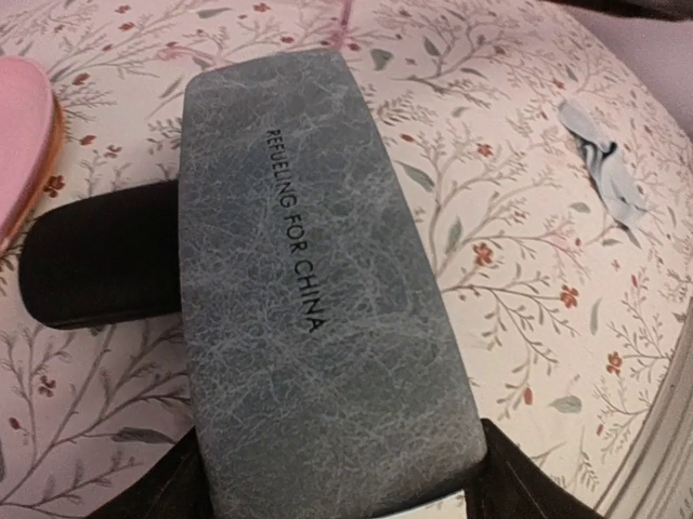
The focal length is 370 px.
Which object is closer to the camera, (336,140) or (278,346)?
(278,346)

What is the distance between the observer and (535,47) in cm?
34.9

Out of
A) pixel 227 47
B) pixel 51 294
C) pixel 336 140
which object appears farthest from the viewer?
pixel 227 47

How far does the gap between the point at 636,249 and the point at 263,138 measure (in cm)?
31.5

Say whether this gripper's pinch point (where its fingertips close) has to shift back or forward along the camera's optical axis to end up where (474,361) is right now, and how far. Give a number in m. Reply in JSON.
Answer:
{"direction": "forward", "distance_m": 0.096}

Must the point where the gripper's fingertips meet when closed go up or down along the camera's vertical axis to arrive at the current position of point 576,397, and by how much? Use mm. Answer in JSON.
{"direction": "down", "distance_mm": 40}

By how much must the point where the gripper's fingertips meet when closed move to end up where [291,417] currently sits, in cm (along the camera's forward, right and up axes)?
(-1.5, -1.2, 1.4)

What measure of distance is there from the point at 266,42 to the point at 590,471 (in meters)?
0.393

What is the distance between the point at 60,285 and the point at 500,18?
0.497 metres

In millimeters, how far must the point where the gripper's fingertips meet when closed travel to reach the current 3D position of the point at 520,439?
141

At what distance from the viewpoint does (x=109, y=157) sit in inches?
7.84

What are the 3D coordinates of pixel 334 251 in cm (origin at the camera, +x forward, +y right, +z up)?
(9.6, -0.2, 0.1)

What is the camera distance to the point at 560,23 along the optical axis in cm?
41.0

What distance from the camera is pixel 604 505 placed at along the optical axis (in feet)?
0.537

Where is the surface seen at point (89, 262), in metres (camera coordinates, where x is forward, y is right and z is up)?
(0.141, -0.115, -0.004)

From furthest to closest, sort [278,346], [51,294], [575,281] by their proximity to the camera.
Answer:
[575,281]
[51,294]
[278,346]

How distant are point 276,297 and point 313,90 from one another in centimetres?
7.7

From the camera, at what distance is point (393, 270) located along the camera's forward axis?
0.310 feet

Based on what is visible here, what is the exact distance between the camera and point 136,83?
226mm

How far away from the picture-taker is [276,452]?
0.075 meters

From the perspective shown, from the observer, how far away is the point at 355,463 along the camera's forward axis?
74 millimetres

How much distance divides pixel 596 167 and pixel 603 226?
0.187 ft

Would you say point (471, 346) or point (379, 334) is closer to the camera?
point (379, 334)

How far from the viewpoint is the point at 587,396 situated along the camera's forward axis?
0.632 feet

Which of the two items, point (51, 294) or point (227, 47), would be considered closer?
point (51, 294)

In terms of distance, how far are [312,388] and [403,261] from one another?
1.57 inches

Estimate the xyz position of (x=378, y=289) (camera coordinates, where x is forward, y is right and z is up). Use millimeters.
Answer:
(92, 9, -9)
